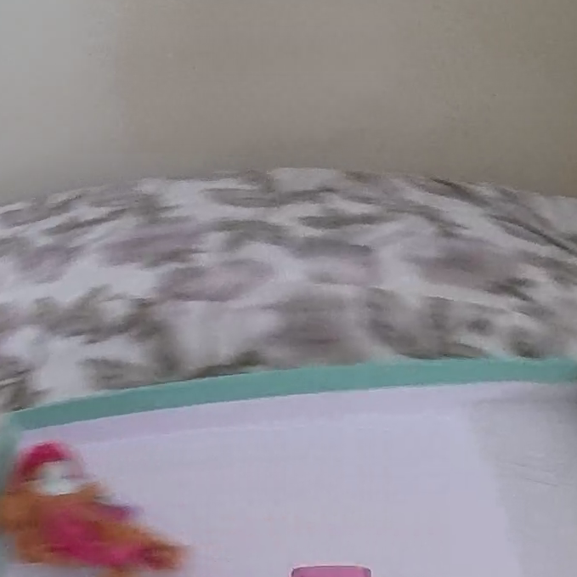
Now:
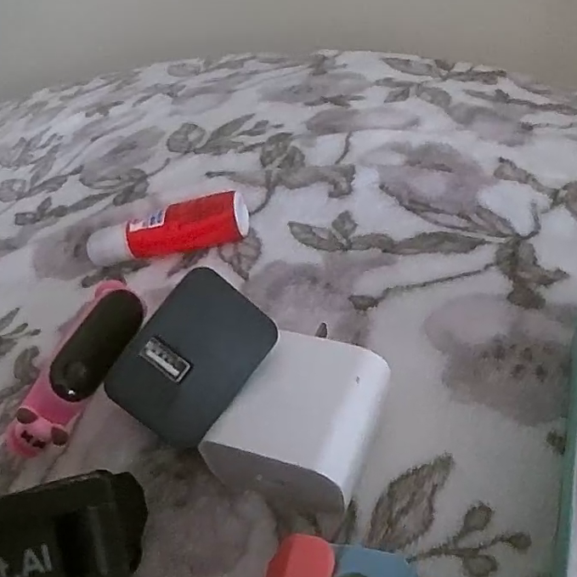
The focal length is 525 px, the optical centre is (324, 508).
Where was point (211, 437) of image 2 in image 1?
out of view
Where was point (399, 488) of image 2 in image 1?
out of view
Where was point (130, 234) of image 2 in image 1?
out of view
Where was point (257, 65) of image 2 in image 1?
out of view
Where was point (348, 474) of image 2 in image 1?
out of view
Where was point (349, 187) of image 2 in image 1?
out of view
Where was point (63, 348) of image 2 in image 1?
out of view
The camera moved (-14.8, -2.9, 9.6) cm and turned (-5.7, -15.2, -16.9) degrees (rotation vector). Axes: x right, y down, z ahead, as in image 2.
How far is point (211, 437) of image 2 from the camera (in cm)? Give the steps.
Match in image 1: out of view, so can't triangulate
Estimated depth ≈ 13.3 cm
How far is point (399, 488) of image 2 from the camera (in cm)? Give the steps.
Match in image 1: out of view, so can't triangulate
Estimated depth ≈ 14.9 cm
